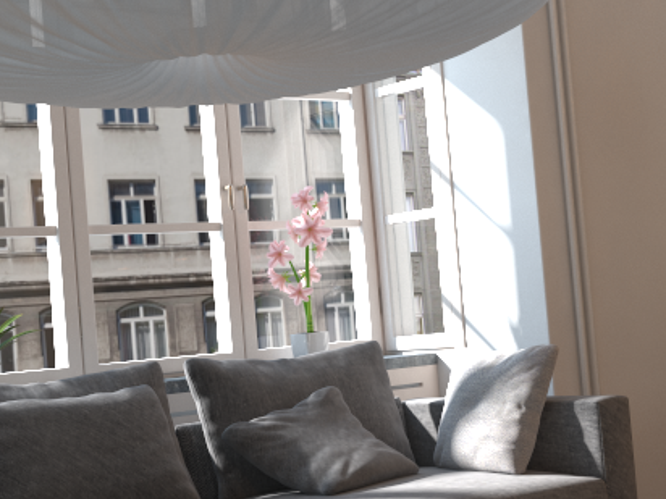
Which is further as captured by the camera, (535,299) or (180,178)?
(180,178)

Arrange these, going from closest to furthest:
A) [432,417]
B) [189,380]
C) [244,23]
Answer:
1. [244,23]
2. [189,380]
3. [432,417]

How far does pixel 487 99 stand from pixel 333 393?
1350 mm

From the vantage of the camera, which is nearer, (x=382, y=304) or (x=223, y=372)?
(x=223, y=372)

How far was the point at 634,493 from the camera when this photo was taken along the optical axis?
457 cm

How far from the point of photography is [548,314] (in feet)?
17.1

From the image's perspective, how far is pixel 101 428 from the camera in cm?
424

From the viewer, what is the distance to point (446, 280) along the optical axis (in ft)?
18.5

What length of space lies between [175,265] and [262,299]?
11.5ft

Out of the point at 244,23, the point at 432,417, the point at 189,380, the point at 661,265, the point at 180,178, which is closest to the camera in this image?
the point at 244,23

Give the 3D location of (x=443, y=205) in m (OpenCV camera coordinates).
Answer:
(0.44, -0.17, 5.63)

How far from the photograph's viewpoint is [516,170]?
5.31 meters

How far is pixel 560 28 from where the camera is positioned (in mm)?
5388

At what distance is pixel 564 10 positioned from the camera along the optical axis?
536cm

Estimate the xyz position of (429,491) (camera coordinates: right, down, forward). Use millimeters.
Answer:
(289, 727, 4273)

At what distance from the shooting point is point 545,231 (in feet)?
17.2

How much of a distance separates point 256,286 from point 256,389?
49.5 m

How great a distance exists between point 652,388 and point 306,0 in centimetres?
360

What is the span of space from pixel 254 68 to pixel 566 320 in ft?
8.94

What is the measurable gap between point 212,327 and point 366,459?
4966 cm

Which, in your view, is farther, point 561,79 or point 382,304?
point 382,304

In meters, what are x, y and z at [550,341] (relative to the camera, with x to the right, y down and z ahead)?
(0.80, 0.34, 5.21)

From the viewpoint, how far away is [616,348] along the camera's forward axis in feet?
17.8
